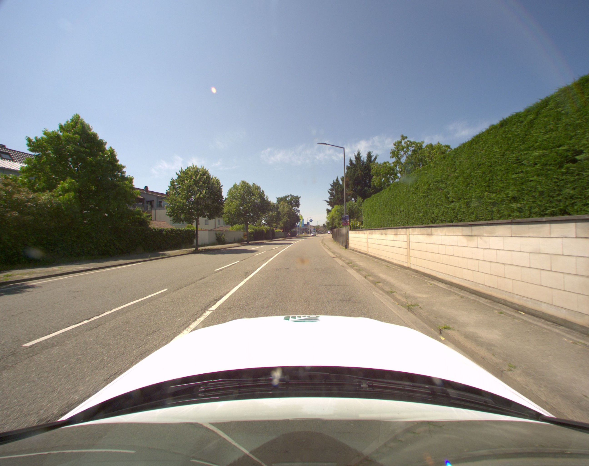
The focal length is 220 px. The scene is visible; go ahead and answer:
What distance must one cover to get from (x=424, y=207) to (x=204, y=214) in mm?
16041

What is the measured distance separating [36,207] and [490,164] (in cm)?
1920

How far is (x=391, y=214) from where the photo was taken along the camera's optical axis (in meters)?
11.0

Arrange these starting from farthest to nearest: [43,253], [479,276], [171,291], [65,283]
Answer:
[43,253], [65,283], [171,291], [479,276]

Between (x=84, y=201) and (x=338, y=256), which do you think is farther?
(x=84, y=201)

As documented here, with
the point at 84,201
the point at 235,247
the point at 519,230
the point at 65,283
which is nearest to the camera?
the point at 519,230

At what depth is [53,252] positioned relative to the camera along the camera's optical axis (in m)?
12.3

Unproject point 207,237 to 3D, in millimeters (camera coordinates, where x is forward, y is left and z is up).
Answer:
(27461, 11314, -679)

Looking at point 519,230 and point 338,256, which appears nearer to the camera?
point 519,230

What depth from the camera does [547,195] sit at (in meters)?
3.94

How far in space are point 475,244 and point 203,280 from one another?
743 centimetres

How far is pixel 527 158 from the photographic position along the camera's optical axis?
13.9 feet

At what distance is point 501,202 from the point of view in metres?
4.88

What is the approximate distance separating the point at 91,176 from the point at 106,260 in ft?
19.5

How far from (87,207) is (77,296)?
12.9 metres

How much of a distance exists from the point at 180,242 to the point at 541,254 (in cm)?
2445

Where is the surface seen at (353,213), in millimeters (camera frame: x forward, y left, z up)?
(23468, -5895, 1884)

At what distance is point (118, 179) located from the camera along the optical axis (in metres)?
15.8

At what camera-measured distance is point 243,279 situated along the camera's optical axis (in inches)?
285

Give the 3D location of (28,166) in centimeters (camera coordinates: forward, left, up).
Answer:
(1297, 1591, 379)

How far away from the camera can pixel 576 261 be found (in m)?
2.97

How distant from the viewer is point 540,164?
4.01 m

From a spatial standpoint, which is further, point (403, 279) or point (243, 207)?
point (243, 207)
